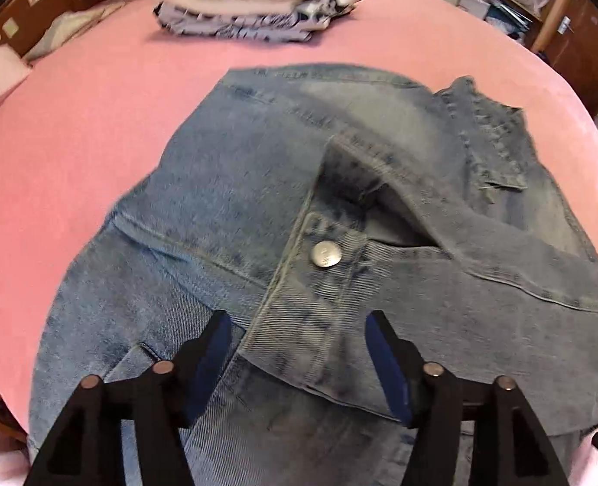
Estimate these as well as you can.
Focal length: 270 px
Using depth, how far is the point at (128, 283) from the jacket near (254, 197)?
The distance is about 10.7 cm.
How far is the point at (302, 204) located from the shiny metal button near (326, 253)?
I get 3.9 cm.
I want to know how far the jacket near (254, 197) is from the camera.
That's 18.3 cm.
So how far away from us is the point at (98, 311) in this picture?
That's 14.3 cm.
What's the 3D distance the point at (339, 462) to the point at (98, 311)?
Approximately 18.4 cm.
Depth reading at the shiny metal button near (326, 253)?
It's roughly 16.8 cm from the lens.
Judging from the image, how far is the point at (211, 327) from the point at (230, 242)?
Approximately 8.2 cm.
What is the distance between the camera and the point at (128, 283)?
The camera is 15.3 cm from the point at (128, 283).
